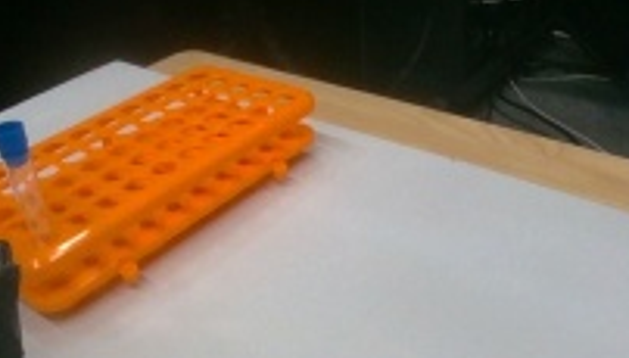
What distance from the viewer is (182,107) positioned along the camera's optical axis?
1.623 feet

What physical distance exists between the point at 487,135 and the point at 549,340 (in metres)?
0.250

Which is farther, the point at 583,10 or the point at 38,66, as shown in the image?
the point at 583,10

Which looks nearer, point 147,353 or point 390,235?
point 147,353

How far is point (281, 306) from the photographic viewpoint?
370 millimetres

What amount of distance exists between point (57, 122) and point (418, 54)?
4.054 feet

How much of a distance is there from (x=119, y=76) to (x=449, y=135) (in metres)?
0.331

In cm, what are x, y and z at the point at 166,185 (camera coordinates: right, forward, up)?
(-8.9, 40.1, -0.4)

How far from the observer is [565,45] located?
2215mm

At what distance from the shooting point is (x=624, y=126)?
177.6 cm

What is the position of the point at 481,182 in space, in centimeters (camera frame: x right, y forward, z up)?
(11.1, 46.1, -0.3)

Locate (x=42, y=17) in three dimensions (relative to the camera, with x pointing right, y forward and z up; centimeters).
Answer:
(-52.0, 128.6, 30.8)

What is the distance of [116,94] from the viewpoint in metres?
0.633

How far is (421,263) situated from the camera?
0.393m

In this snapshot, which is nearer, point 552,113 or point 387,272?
point 387,272

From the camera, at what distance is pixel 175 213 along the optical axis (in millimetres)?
420

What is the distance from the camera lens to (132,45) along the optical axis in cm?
151.9

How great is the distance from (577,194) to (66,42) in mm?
1141

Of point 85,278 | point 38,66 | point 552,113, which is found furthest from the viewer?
point 552,113

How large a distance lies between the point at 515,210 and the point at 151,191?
22.5 centimetres

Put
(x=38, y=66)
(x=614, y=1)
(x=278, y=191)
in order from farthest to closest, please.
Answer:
(x=614, y=1), (x=38, y=66), (x=278, y=191)

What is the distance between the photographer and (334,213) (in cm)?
44.3

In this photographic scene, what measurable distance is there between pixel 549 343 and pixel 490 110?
164.5 centimetres
